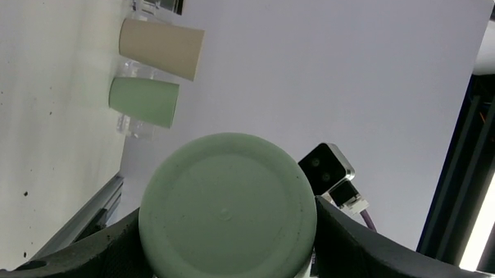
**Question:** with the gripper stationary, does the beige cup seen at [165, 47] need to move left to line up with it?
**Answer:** No.

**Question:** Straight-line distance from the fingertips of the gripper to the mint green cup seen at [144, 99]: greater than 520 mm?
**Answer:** No.

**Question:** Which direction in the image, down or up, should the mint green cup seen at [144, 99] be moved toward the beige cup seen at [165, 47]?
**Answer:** Up.

